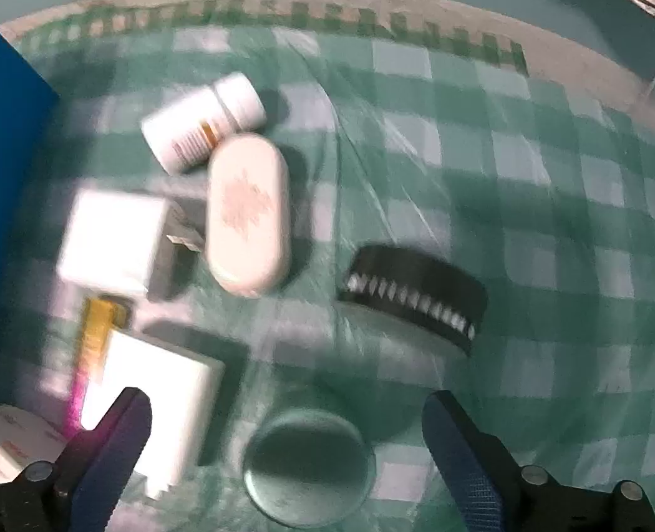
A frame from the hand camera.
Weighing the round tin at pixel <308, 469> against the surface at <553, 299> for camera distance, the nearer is the round tin at pixel <308, 469>.
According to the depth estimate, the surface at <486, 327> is 185 millimeters from the camera.
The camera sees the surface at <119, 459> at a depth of 78 millimeters.
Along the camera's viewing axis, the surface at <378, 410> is 175 millimeters out.
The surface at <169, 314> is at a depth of 178 millimeters.
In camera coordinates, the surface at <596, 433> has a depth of 174 millimeters.
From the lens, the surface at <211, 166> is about 168 millimeters away.
